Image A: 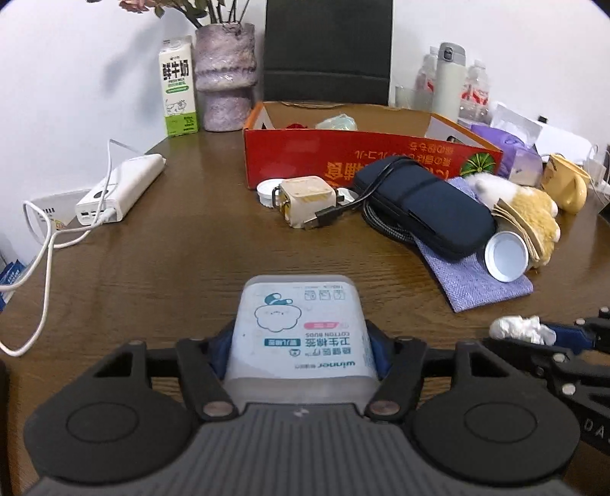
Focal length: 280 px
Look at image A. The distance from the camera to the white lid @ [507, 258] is 191mm.
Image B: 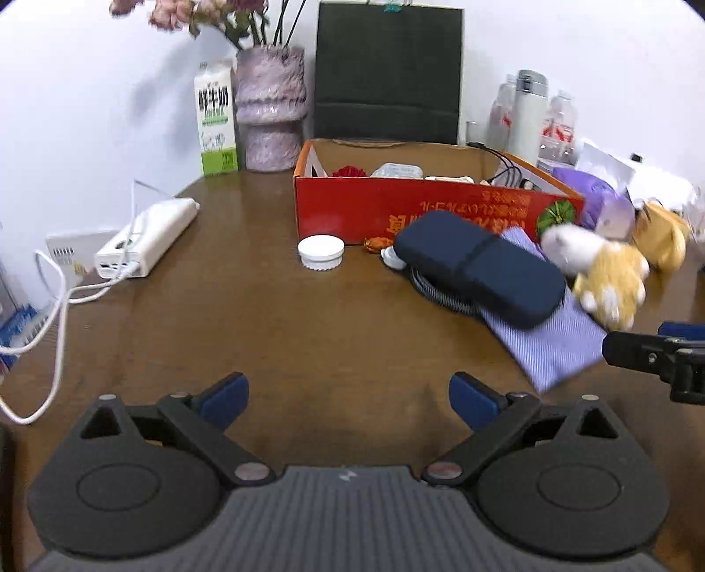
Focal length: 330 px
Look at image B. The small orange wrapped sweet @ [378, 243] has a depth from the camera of 305mm.
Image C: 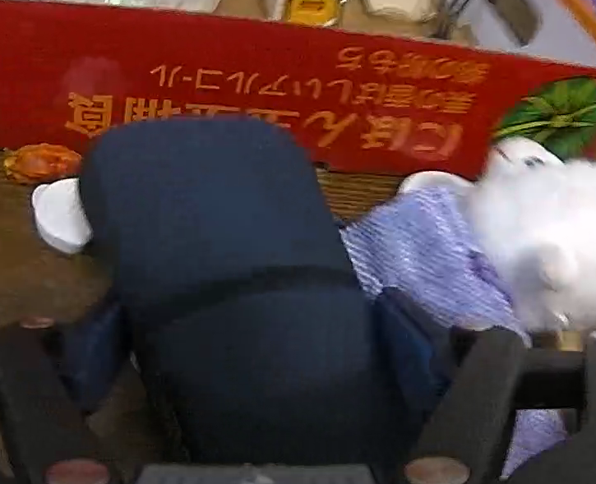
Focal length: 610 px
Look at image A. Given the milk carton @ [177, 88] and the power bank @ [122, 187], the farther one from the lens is the milk carton.
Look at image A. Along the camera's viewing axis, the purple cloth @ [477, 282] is 187mm out.
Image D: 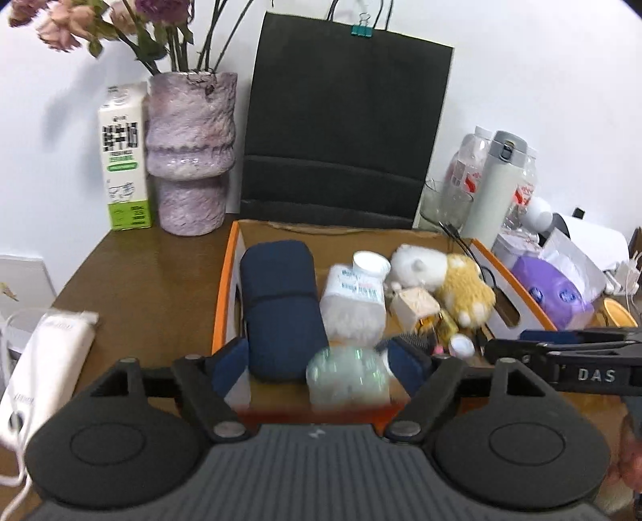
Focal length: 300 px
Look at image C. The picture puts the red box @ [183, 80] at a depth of 197mm.
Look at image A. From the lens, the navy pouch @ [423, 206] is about 218mm away.
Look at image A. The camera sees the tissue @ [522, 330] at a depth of 126mm.
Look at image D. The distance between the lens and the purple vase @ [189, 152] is 341mm.
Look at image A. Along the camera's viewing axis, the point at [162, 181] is 348mm out.
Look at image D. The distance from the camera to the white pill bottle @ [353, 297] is 286mm.
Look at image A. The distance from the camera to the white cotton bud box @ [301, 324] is 115mm.
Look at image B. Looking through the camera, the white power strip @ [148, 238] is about 286mm away.
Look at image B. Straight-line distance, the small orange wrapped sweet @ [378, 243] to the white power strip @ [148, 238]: 231mm.
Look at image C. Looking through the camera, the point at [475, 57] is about 208mm away.
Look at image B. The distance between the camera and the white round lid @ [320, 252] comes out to 282mm.
